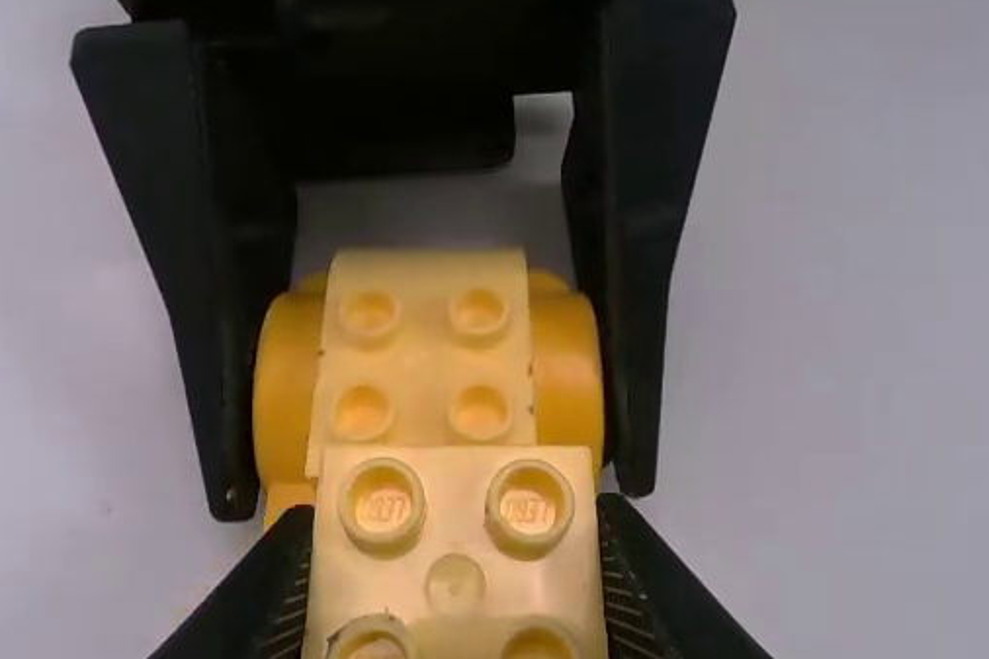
how to center the jaws on the yellow block near (456, 650)? left or right, up or down, how much
Use a full sentence.
=> Before approaching the yellow block near (456, 650), the arm must first move 0.0 centimetres left and 0.3 centimetres down.
